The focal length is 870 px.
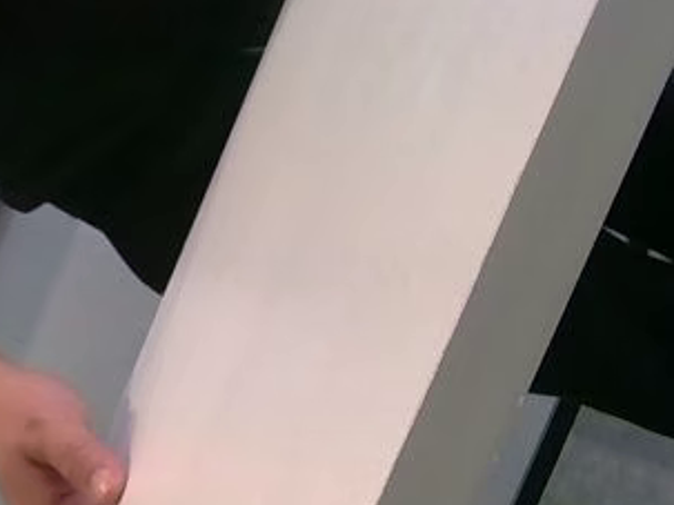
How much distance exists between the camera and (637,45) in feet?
0.49

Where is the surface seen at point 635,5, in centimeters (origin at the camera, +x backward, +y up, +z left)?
(-14.9, 3.8, -4.6)

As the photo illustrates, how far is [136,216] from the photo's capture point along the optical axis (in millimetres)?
692

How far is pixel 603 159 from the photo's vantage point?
149mm

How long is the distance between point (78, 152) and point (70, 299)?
81.9 cm

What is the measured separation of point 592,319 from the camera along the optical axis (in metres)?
0.86

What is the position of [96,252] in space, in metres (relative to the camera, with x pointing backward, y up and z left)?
(-1.412, 0.001, 0.396)

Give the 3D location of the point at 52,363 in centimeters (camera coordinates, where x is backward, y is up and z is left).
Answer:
(-139.5, -18.3, 47.2)

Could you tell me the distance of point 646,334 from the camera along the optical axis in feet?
2.85

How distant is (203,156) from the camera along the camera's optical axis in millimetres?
662

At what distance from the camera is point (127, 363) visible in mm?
1429

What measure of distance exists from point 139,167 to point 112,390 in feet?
2.77

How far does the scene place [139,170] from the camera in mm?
666

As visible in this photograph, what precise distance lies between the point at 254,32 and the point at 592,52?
1.708ft

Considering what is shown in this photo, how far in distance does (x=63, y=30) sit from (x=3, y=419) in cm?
28.6

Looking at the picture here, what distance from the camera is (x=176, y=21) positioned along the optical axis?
613 mm
